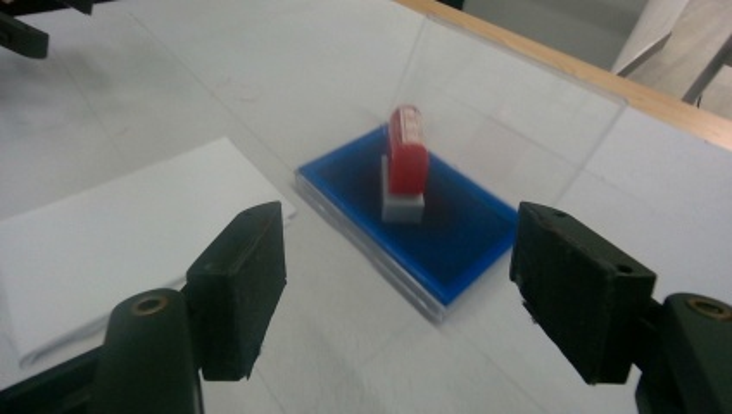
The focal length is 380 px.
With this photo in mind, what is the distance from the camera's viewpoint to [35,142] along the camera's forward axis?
0.289 meters

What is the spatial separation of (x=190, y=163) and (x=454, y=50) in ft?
0.672

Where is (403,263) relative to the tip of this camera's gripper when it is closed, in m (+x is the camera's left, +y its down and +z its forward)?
(-0.012, 0.025, 0.096)

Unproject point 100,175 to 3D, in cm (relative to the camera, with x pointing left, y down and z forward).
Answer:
(19.0, -2.3, 26.8)

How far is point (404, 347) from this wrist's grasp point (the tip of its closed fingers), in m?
0.104

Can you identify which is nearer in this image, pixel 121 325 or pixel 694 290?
pixel 121 325

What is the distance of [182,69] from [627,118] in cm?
42.6

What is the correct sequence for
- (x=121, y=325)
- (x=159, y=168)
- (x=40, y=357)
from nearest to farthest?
(x=121, y=325), (x=40, y=357), (x=159, y=168)

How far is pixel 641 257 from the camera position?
0.236 metres

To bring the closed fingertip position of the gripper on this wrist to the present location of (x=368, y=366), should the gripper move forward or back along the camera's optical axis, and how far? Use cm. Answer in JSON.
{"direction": "forward", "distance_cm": 7.2}

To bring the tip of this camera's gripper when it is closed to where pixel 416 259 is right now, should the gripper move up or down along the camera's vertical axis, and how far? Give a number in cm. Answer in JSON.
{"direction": "down", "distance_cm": 2.3}

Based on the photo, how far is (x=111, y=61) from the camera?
0.375 meters

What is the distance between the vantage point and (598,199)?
26.9 cm

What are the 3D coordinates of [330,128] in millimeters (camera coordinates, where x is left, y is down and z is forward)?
(29, -65, 314)

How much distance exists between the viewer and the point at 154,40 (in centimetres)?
40.8

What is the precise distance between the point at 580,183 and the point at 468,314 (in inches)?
5.88

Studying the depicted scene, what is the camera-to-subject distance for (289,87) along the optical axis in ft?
1.168

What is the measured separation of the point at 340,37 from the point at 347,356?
365mm

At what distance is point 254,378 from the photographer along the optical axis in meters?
0.179

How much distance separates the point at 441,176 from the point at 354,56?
213mm

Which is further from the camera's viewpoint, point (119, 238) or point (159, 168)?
point (159, 168)

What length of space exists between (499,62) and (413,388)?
199 millimetres

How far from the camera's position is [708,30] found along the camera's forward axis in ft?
6.942

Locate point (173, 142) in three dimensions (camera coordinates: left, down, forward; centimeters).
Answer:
(15.2, -5.1, 29.6)

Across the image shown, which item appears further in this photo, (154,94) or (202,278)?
(154,94)

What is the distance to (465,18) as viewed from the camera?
52.8 cm

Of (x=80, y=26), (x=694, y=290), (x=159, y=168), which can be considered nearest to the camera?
(x=694, y=290)
